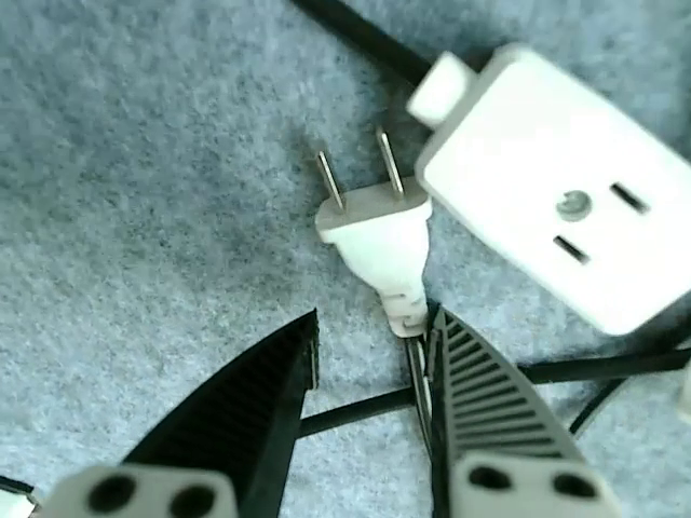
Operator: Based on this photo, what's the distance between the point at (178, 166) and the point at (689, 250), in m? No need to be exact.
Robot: 0.10
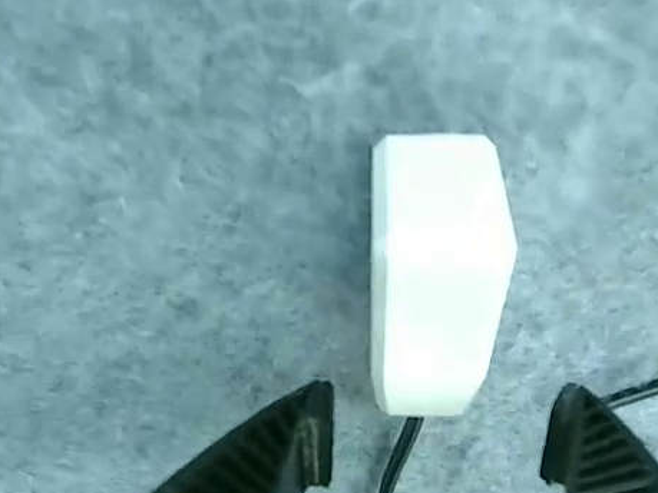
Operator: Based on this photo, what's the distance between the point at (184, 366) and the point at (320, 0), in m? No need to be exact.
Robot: 0.09
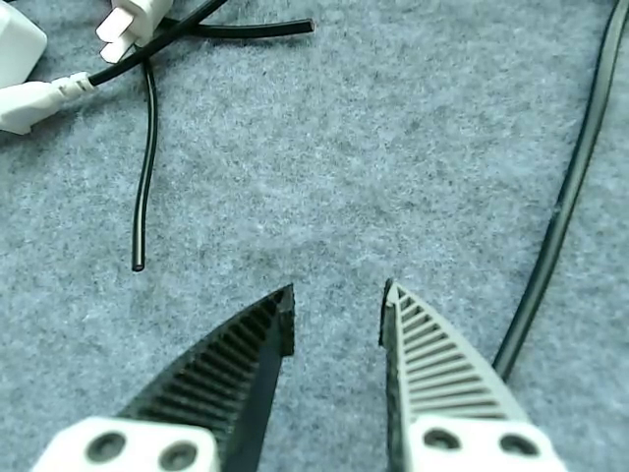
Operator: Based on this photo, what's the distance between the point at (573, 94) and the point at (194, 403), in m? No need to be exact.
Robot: 0.14
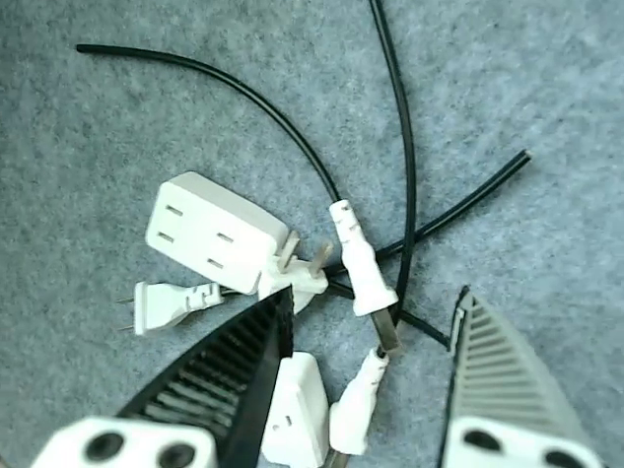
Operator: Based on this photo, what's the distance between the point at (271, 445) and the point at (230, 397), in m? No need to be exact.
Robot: 0.11
